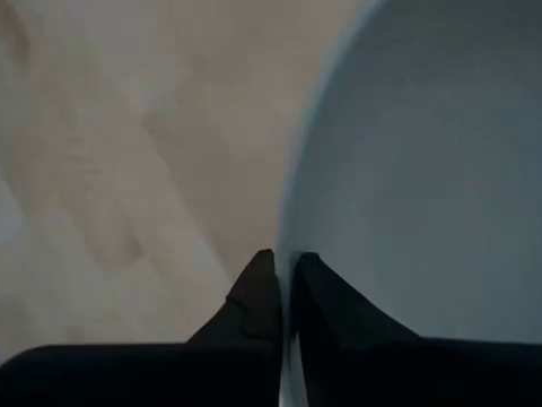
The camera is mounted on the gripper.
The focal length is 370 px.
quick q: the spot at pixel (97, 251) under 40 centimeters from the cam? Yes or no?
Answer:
yes
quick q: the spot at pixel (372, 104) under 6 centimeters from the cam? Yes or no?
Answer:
no
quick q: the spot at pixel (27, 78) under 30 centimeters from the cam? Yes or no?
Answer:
yes
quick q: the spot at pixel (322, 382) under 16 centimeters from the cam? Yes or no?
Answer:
yes
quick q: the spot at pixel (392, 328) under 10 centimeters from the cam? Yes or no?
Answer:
yes
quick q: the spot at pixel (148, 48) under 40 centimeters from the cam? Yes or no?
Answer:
yes
